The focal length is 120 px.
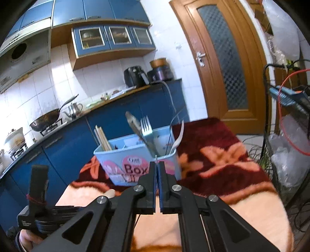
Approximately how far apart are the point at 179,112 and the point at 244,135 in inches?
35.22

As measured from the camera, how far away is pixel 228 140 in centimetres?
29.9

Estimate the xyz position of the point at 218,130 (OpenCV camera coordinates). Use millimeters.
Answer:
(218, -14, 371)

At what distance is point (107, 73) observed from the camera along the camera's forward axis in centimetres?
123.5

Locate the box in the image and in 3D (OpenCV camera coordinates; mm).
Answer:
(133, 162), at (-44, 58, 237)

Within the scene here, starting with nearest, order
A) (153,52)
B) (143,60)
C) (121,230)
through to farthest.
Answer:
1. (121,230)
2. (153,52)
3. (143,60)

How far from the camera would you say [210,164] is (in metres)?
0.267

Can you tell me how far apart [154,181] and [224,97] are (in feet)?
4.454

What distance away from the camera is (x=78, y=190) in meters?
0.294

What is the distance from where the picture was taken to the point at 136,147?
0.219 meters

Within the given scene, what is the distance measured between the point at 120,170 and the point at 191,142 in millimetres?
228

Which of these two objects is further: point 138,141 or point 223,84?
point 223,84

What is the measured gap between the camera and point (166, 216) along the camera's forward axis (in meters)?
0.172

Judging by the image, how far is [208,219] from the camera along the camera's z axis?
0.056 metres

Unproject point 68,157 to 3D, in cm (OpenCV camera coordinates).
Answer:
(-57.9, 15.0, 62.3)

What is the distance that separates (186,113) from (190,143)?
1.317m

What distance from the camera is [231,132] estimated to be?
1.099 ft

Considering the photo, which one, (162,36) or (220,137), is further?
(162,36)
